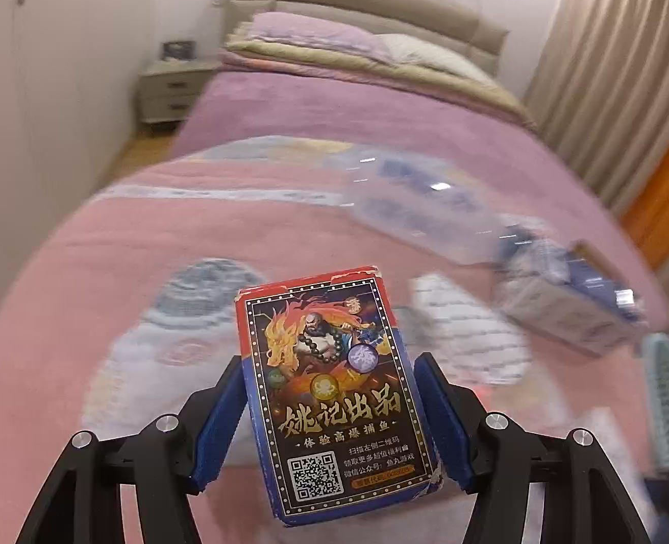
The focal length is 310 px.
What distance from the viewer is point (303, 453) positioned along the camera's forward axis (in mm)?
89

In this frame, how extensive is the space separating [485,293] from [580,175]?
7.090 feet

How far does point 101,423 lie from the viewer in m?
0.116

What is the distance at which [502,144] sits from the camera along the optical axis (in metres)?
1.112

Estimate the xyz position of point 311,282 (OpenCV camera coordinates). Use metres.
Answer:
(-0.009, 0.004, 0.124)

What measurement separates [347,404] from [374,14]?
6.802 ft

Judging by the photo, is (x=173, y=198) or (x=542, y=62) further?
(x=542, y=62)

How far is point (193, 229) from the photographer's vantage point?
0.202m

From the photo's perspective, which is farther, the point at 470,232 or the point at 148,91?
the point at 148,91

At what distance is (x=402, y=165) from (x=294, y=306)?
14.4 cm

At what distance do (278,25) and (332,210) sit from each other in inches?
55.70

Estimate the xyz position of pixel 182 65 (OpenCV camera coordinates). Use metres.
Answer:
(-0.898, -1.240, 1.411)

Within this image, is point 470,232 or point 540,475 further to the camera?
point 470,232

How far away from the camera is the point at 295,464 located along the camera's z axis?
87 mm

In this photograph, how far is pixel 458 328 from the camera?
6.89 inches

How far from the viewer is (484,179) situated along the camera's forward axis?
806 mm

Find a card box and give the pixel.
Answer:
(330, 394)

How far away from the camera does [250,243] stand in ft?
0.675
